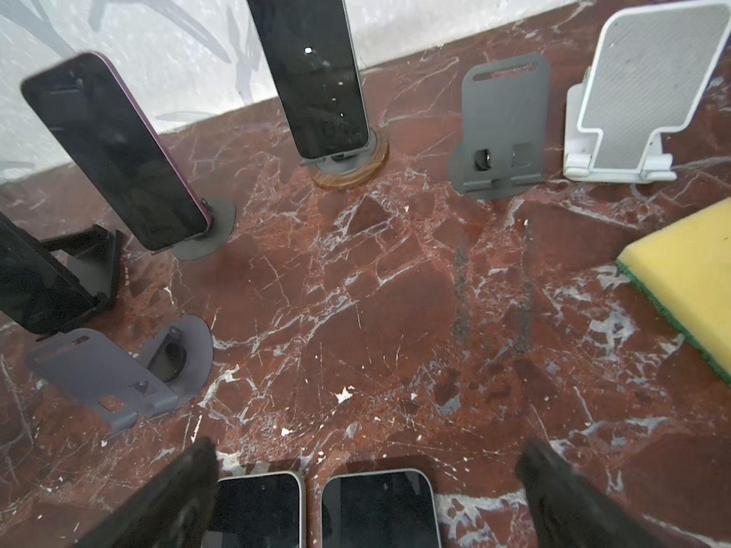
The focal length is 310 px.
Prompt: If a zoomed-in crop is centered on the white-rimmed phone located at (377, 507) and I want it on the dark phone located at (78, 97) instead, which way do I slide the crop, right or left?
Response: Left

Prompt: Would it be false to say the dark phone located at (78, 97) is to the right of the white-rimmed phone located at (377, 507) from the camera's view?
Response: Yes

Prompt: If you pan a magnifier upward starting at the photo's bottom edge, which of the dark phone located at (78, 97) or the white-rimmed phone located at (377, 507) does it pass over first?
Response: The white-rimmed phone

